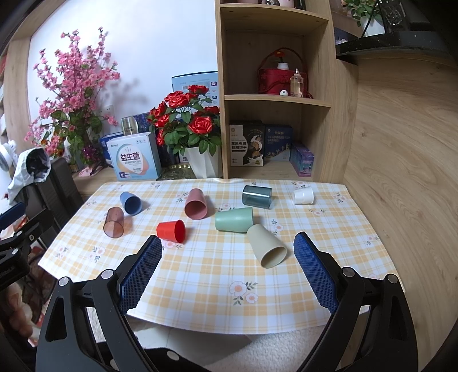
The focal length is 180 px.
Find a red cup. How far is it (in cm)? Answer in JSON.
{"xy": [174, 231], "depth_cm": 44.2}
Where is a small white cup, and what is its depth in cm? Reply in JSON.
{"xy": [302, 195], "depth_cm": 57.6}
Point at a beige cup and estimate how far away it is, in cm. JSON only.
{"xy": [268, 249], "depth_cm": 36.7}
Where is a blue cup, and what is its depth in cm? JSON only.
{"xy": [131, 202], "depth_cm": 59.5}
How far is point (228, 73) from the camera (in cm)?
80.4
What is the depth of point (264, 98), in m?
0.556
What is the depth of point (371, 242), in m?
0.407
